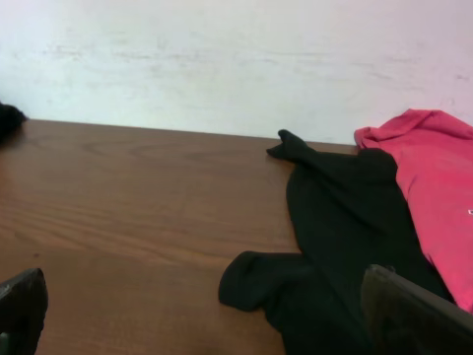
Give me the range from the camera to the red shirt at column 455, row 197. Give it in centimetres. Roughly is fine. Spell it out.
forty centimetres
Measured only along the gripper's pointing direction, how far away from the fingertips is the black shirt at column 333, row 246? Give it in centimetres. Roughly is fine. Spell it out.
twenty centimetres
The black shirt at column 333, row 246 right of the gripper? (yes/no)
yes
